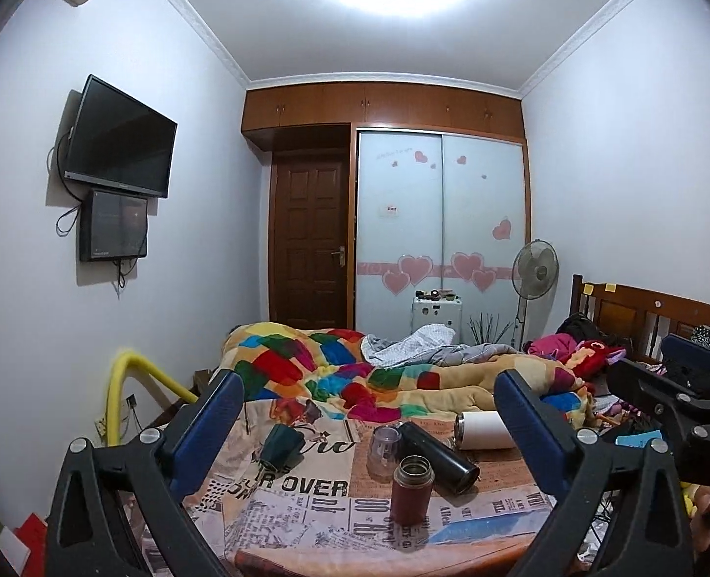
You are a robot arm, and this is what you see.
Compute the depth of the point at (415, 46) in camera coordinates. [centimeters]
Approx. 170 cm.

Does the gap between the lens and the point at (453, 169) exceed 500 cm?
No.

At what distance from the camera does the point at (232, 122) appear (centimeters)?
Approx. 213 cm.

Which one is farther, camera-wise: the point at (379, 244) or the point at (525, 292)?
The point at (379, 244).

